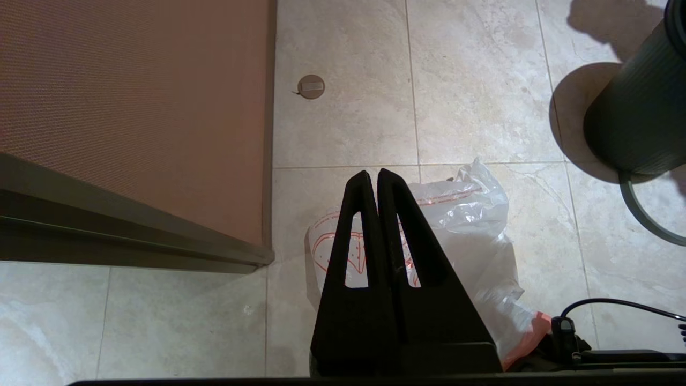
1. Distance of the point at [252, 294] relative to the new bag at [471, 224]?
Best guess: 16 inches.
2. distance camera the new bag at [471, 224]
Its depth is about 23 inches.
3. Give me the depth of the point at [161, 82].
Maybe 11 inches.
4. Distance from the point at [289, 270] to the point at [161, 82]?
17 inches
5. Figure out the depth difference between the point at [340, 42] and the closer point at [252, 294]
Depth difference is 6 inches.
